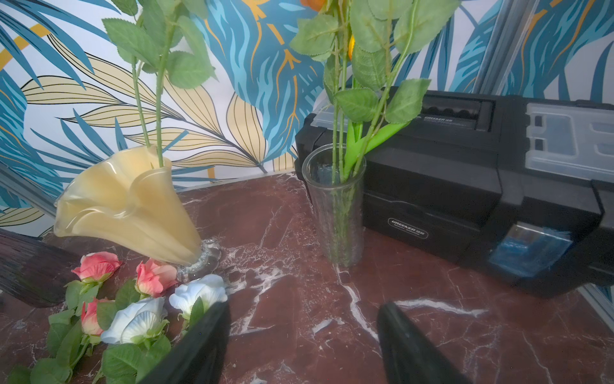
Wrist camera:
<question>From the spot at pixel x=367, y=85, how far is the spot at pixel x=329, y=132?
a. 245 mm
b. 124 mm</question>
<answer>b.</answer>
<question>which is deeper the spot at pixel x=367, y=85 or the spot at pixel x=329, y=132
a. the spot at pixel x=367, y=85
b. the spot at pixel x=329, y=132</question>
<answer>b.</answer>
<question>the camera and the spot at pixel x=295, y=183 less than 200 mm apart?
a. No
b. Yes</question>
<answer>a.</answer>
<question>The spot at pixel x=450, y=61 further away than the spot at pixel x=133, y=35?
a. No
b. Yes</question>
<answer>b.</answer>
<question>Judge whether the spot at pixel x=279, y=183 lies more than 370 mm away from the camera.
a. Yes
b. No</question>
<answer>a.</answer>
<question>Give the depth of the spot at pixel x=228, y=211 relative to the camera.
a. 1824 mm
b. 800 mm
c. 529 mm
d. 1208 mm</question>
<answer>c.</answer>
